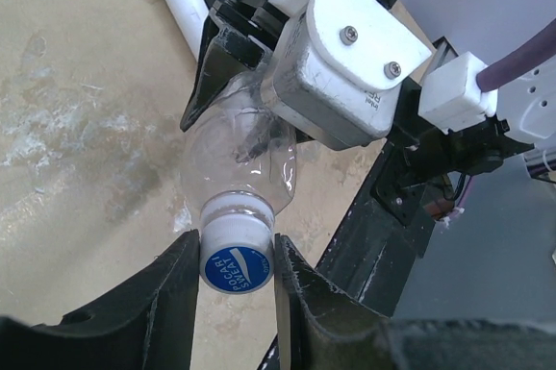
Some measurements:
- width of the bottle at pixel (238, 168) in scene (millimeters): 55
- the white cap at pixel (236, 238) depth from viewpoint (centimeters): 14.0
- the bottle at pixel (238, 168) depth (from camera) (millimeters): 168
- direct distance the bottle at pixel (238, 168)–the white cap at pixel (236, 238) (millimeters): 39
